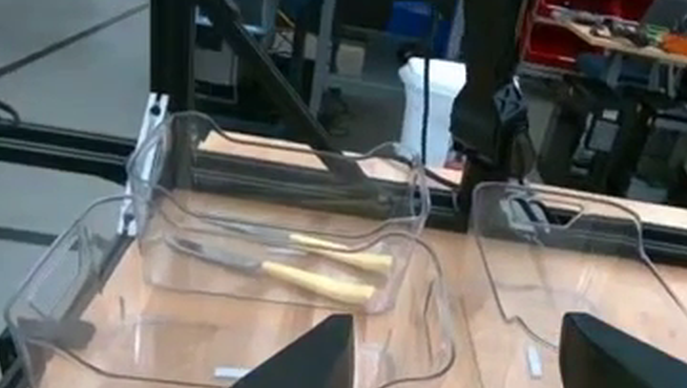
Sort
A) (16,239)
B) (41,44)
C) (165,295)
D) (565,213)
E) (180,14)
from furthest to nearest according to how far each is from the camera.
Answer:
(41,44)
(16,239)
(565,213)
(180,14)
(165,295)

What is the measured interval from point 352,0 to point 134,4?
2.322 m

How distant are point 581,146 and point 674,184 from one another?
1.788ft

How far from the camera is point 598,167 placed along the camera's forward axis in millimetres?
2854

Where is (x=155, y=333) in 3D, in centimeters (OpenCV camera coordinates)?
(-14.7, 11.0, 49.2)

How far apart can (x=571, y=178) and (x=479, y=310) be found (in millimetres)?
2530

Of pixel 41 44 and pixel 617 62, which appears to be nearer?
pixel 617 62

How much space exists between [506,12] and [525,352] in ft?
1.014

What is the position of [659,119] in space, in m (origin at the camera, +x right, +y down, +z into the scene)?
(1.453, -0.343, 2.736)

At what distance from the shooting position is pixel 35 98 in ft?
9.913

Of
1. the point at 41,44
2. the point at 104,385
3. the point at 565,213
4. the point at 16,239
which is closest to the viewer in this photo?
the point at 104,385

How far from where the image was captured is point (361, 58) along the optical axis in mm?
3059

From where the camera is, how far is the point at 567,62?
3784 millimetres

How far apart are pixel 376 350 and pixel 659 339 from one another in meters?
0.290

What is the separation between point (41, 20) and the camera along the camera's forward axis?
3.951 metres

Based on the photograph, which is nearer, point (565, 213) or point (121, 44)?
point (565, 213)

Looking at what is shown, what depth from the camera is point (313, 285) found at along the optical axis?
1.871ft

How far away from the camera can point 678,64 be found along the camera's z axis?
8.708 feet

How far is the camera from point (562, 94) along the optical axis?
303.5cm

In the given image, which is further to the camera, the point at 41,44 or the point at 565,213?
the point at 41,44

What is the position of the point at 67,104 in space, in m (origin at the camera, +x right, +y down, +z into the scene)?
(-1.278, -0.413, 3.014)

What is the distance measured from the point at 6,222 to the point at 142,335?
6.300 feet

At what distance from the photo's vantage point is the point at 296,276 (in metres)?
0.579
